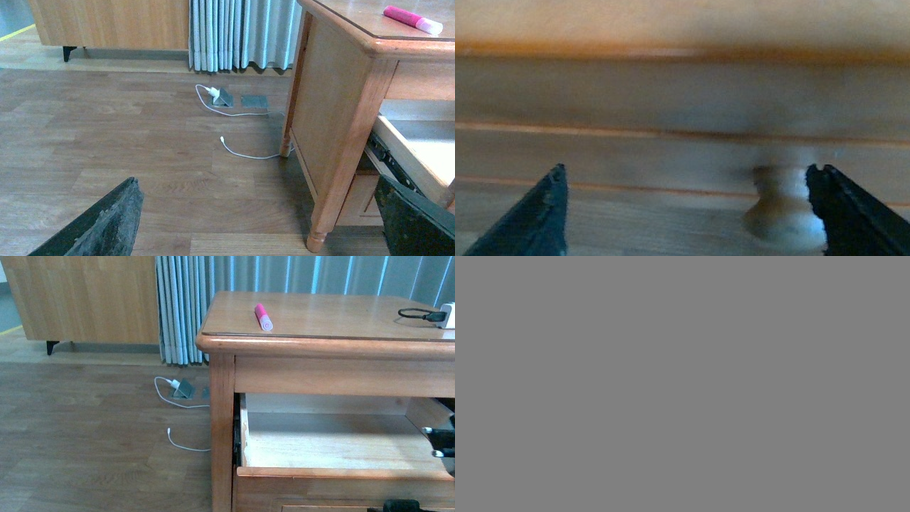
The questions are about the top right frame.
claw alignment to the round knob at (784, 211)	right by 0.024 metres; down by 0.013 metres
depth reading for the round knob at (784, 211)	0.108 metres
